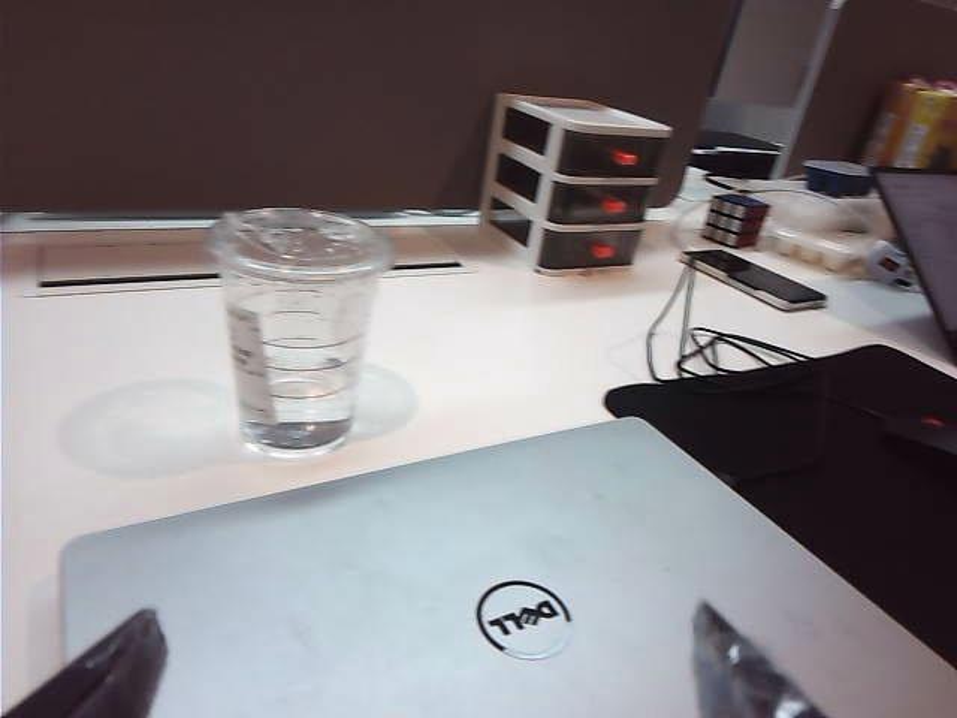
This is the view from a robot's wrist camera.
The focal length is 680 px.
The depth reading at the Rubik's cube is 91 centimeters.
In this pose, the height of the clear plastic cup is 12 centimeters.
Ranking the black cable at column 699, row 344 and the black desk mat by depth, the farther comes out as the black cable.
